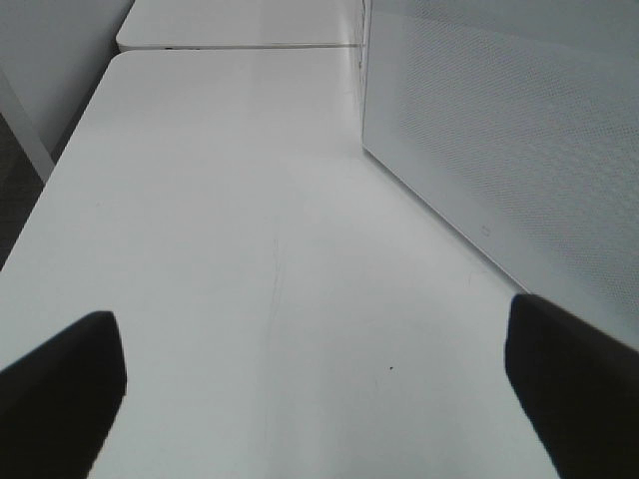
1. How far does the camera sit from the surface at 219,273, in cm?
44.8
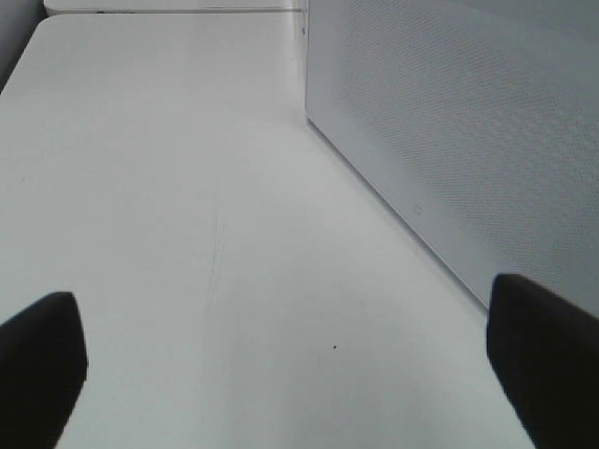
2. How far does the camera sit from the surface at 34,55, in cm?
61.1
